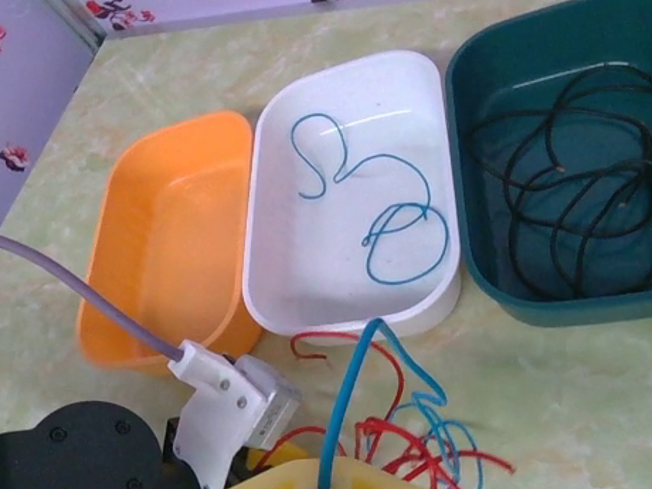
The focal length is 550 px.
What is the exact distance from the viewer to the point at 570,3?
42.1cm

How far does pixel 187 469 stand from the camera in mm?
296

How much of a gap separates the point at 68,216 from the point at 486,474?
21.31 inches

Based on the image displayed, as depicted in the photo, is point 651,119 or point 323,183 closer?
point 651,119

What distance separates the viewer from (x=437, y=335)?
408 millimetres

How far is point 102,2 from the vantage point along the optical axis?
80.5cm

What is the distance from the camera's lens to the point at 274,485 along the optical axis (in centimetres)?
7.9

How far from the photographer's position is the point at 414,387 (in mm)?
396

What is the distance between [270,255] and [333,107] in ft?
0.521

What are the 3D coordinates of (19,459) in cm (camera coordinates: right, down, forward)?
(-11.9, 8.3, 20.6)

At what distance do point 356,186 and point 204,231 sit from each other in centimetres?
15.9

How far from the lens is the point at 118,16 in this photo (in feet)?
2.690

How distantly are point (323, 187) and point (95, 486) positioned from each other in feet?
1.129

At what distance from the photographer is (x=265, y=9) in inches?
28.01

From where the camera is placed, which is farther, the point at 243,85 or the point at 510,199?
the point at 243,85

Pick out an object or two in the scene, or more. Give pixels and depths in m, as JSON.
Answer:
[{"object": "orange tray", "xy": [160, 234], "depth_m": 0.567}]

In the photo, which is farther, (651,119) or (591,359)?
(651,119)

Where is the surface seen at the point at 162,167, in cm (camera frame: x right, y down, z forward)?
(-17.1, -7.9, 57.5)
